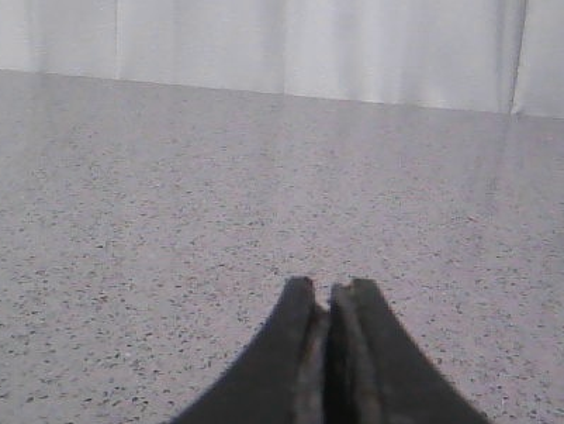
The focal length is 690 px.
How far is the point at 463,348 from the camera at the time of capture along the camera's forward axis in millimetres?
309

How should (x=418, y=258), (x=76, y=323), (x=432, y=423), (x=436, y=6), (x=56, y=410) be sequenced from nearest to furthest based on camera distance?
(x=432, y=423) → (x=56, y=410) → (x=76, y=323) → (x=418, y=258) → (x=436, y=6)

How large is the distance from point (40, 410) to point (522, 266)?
260 millimetres

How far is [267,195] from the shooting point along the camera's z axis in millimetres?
472

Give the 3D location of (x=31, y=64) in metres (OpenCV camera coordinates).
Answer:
(-0.270, -0.161, 0.770)

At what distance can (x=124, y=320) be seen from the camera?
0.318 m

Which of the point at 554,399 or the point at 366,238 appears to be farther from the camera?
the point at 366,238

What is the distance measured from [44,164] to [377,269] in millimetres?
261

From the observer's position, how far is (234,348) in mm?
301

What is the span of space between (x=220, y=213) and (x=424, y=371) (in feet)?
1.161

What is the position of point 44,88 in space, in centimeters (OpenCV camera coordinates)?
(-23.8, -12.6, 71.5)

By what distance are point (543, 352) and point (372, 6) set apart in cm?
50.5

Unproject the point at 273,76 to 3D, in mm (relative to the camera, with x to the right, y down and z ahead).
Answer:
(-10, -150, 762)

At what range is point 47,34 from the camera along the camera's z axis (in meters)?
0.756

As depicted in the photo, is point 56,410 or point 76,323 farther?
point 76,323

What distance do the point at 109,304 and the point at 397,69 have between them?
50.9 centimetres

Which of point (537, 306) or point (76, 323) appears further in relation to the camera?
point (537, 306)

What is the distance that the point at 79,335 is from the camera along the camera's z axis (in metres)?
0.305

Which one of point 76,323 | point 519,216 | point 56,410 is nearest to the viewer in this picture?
point 56,410

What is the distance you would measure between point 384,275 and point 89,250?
6.24 inches

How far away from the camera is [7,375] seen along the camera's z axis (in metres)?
0.278

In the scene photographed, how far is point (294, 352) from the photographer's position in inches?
3.60

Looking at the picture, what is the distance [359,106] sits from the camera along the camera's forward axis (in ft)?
2.439
